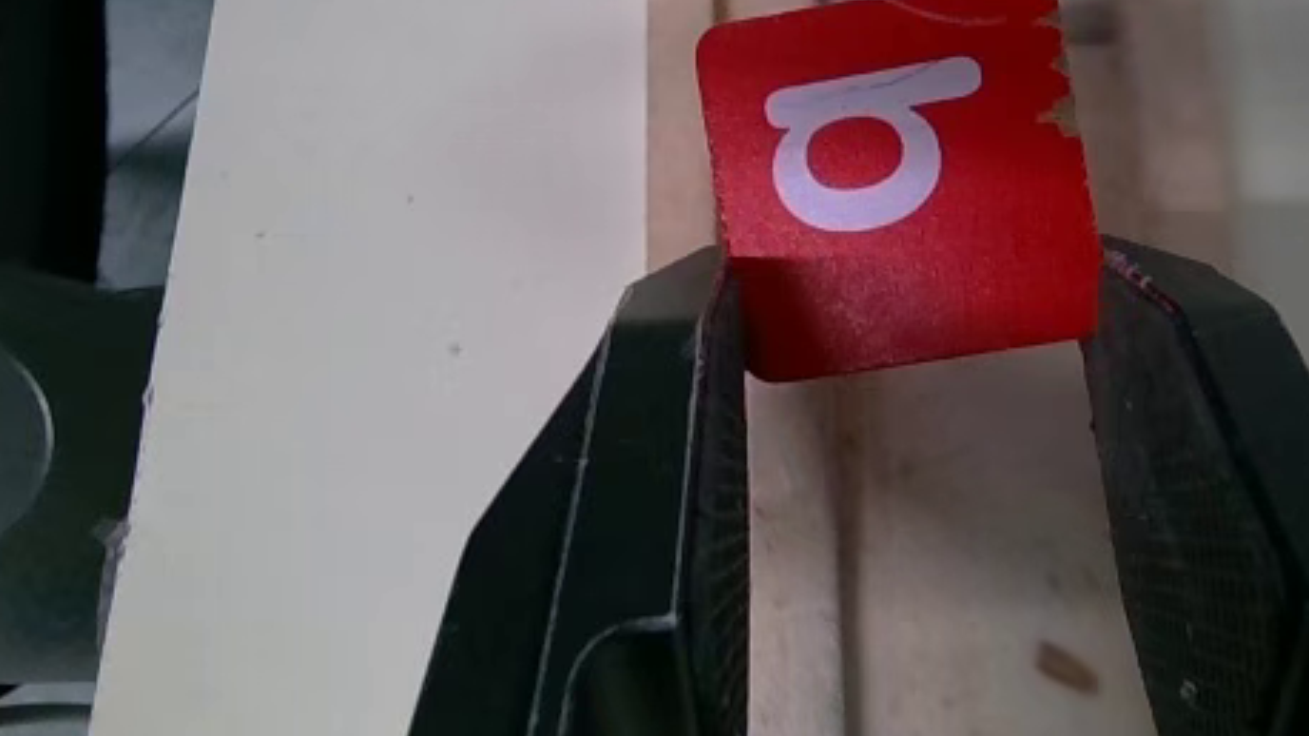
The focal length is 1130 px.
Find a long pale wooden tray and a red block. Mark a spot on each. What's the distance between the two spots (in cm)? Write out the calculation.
Long pale wooden tray: at (948, 731), depth ≈ 10.9 cm
Red block: at (896, 155), depth ≈ 9.5 cm
Difference across the image ≈ 5.6 cm
Depth difference = 10.9 − 9.5 = 1.4 cm
Straight-line distance = √(difference across the image² + depth difference²) = √(5.6² + 1.4²) = 5.8 cm
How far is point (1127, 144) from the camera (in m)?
0.122
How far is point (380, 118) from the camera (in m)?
0.132
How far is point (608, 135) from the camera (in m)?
0.130
